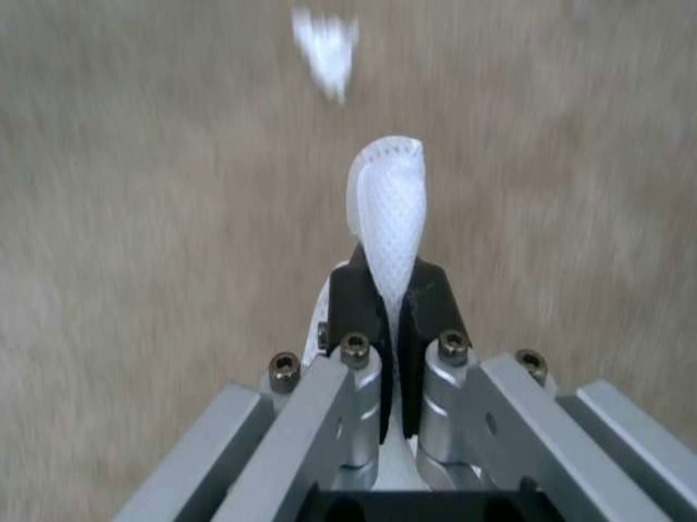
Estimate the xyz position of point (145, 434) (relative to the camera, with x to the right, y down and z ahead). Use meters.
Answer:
(-0.211, 0.135, 0.365)

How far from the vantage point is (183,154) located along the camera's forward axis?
0.402m

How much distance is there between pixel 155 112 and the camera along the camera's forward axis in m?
0.404

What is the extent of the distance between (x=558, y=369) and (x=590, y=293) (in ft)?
0.283

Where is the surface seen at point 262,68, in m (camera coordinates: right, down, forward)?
(-0.104, -0.174, 0.424)

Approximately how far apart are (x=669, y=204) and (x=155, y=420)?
26.15 inches

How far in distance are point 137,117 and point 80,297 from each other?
0.160 metres

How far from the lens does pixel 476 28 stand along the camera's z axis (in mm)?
464

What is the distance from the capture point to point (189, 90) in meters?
0.411

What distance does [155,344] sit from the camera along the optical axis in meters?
0.376

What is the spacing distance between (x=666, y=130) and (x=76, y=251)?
2.445 ft

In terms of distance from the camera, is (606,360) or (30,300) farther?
(606,360)

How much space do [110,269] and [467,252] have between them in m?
0.404

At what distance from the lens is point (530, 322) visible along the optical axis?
42.8cm

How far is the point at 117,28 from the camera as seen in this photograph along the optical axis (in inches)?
16.10

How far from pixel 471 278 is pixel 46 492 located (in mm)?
479

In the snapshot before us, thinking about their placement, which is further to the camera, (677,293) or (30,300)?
(677,293)

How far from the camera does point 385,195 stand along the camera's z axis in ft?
0.370

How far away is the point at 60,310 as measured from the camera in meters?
0.370

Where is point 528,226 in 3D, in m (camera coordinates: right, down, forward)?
(0.224, -0.033, 0.442)

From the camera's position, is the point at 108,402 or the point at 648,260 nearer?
the point at 108,402
